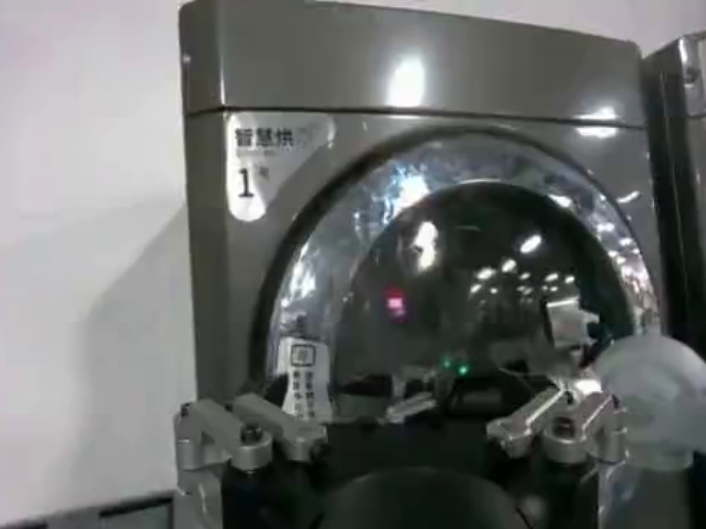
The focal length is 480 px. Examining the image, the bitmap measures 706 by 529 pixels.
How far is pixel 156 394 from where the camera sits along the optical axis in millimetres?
1188

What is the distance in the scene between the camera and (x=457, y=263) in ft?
2.059

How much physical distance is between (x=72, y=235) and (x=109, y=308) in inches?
7.95

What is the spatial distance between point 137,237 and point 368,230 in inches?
34.64

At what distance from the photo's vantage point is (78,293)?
3.849ft

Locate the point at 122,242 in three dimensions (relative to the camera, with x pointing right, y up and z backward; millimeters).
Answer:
(-579, 56, -1214)

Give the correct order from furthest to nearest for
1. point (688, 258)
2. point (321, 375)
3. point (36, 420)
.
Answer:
point (36, 420)
point (688, 258)
point (321, 375)

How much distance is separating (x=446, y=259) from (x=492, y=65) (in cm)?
26.9

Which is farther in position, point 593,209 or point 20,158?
point 20,158

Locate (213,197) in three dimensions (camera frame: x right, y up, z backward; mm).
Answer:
(-153, 74, -530)

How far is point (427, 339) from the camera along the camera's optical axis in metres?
0.610

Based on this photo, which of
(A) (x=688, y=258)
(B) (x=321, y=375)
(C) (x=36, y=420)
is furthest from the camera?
(C) (x=36, y=420)

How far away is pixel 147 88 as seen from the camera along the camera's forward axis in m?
1.274

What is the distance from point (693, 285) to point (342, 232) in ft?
1.905

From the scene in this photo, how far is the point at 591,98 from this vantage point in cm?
67.3

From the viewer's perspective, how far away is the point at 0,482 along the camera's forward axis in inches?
42.59

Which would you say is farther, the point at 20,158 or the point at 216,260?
the point at 20,158

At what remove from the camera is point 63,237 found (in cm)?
118.0

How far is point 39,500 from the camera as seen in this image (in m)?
1.092

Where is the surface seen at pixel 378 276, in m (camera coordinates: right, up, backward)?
(0.033, -0.015, -0.590)

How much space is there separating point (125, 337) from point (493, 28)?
106.0 cm

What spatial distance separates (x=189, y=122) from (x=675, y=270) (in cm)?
75.4

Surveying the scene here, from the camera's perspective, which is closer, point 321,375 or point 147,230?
point 321,375
